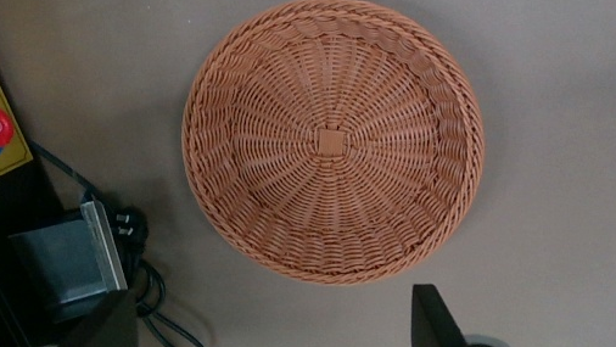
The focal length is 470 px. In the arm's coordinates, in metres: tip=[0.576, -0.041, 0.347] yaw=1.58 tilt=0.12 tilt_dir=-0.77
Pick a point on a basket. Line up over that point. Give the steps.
Basket: at (332, 140)
Spot straight below the gripper: (353, 103)
Offset right in the picture ≈ -0.022 m
Offset up in the picture ≈ -0.040 m
Picture right, in the arm's axes = (cos(yaw), sin(yaw)) = (cos(1.58), sin(1.58)) = (-0.009, 1.000)
Picture up, in the arm's axes = (-sin(yaw), cos(yaw)) = (-1.000, -0.009)
Move = offset right * picture right + offset up * picture up = -0.022 * (-0.009, 1.000) + (-0.040) * (-1.000, -0.009) = (0.040, -0.022) m
Goal = tip + move = (0.576, -0.041) + (0.040, -0.022) = (0.616, -0.063) m
Distance to move = sqrt(0.040^2 + (-0.022)^2) = 0.046 m
Already lined up (within 0.02 m)? 0.046 >= 0.02, so no
